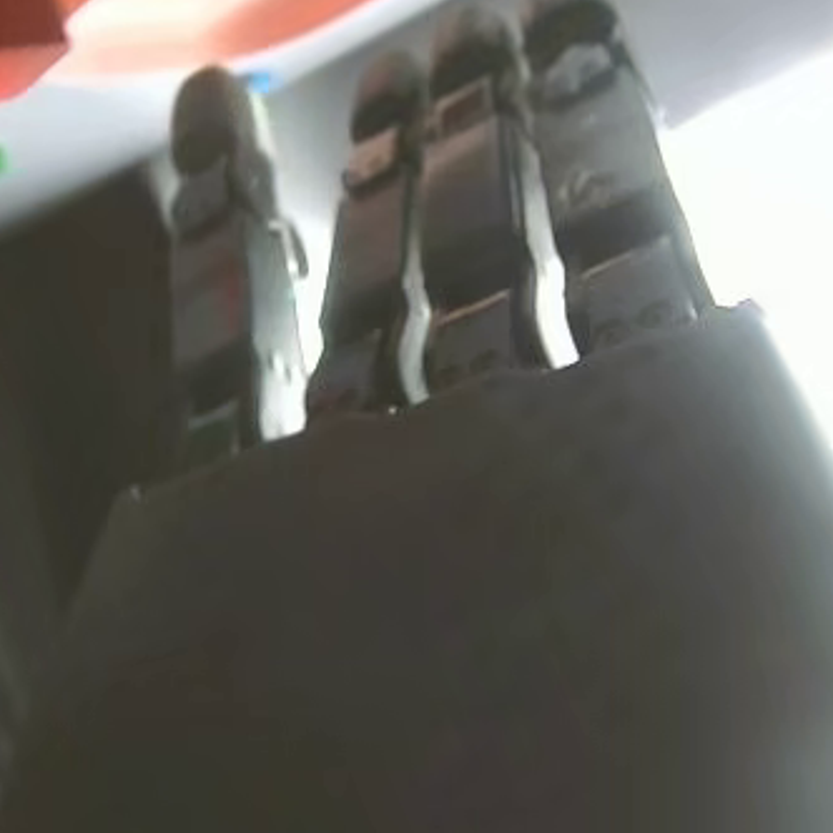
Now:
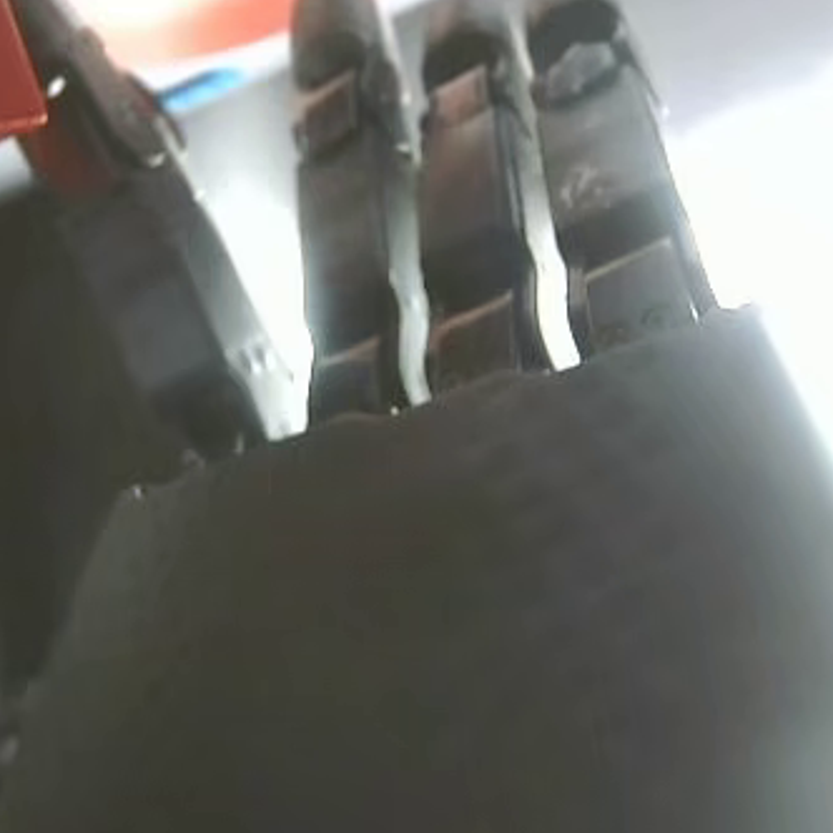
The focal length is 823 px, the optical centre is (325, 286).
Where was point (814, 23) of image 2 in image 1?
[808, 1]
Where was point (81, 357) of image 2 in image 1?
[128, 358]
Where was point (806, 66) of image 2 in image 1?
[804, 42]
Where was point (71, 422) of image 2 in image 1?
[121, 421]
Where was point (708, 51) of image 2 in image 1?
[710, 33]
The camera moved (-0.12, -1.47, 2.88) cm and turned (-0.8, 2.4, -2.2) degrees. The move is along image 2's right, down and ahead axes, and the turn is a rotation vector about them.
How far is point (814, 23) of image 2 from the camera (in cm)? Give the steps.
Match in image 1: (808, 1)
Lens distortion: small
With the camera's turn undone = (808, 1) rotated by (0.8, -2.4, 2.2) degrees = (775, 13)
Parallax in x = 775 - 814 = -39 px
Pixels from centre = 775 - 325 = 450 px
Depth = (focal length * move right - pixels from centre * move ahead) / parallax = (823 * (-0.12) - 450 * 2.88) / (-39) = (-98.76 - 1296) / (-39) = -1394.76 / (-39) = 35.8 cm
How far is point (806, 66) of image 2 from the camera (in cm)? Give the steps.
Match in image 1: (804, 42)
Lens distortion: small
With the camera's turn undone = (804, 42) rotated by (0.8, -2.4, 2.2) degrees = (770, 53)
Parallax in x = 770 - 806 = -36 px
Pixels from centre = 770 - 325 = 445 px
Depth = (focal length * move right - pixels from centre * move ahead) / parallax = (823 * (-0.12) - 445 * 2.88) / (-36) = (-98.76 - 1281.6) / (-36) = -1380.36 / (-36) = 38.3 cm
